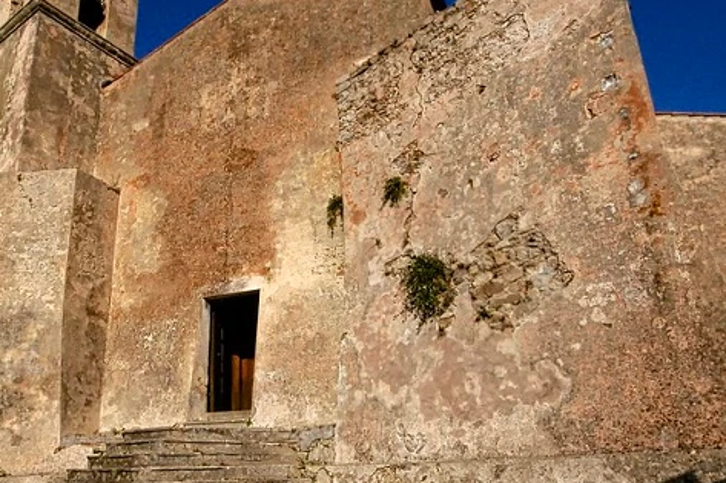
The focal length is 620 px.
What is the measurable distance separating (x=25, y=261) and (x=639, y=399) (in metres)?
9.64

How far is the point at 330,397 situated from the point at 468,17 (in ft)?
17.9

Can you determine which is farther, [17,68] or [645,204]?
[17,68]

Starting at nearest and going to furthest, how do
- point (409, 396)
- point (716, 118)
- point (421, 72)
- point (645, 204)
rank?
point (645, 204)
point (409, 396)
point (421, 72)
point (716, 118)

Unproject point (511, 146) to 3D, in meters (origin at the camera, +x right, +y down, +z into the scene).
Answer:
(1.58, -1.01, 7.01)

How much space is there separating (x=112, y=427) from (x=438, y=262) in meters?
6.68

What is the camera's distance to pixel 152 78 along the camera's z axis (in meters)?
12.9

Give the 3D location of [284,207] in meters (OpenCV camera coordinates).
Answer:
(-1.37, -0.56, 10.54)

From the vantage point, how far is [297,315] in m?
9.78

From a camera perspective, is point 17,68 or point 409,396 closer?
point 409,396

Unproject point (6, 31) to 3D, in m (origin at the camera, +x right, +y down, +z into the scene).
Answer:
(-7.91, -4.66, 13.24)

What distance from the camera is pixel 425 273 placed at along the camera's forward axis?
7279 mm

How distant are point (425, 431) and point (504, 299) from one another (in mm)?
1666

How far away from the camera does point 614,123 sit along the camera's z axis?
6211mm

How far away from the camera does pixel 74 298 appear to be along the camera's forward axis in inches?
407

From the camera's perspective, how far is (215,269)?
10.6 metres

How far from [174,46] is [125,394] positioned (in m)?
7.23

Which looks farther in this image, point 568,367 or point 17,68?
point 17,68

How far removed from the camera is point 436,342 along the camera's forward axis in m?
7.01

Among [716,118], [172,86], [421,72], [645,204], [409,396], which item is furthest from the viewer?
[172,86]

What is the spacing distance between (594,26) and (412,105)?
238cm

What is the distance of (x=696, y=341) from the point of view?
524cm

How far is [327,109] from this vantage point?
1088 cm
